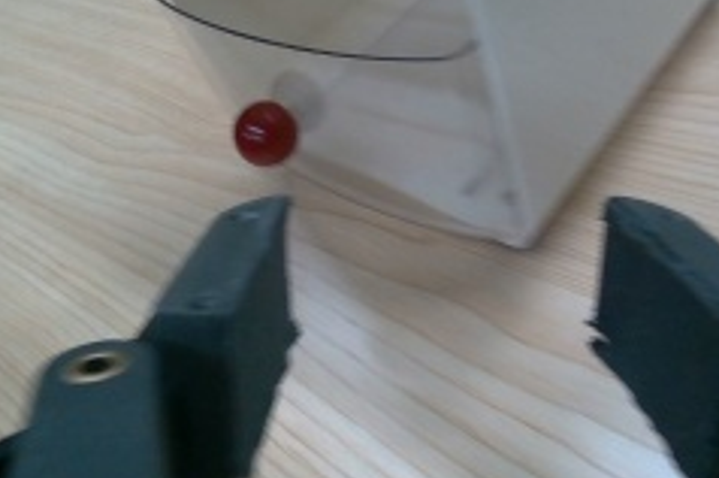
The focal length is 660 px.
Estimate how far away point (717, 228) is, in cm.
17.7
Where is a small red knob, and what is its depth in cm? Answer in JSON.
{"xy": [267, 131], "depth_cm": 17.5}
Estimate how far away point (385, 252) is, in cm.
20.6
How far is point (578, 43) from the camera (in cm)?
17.0
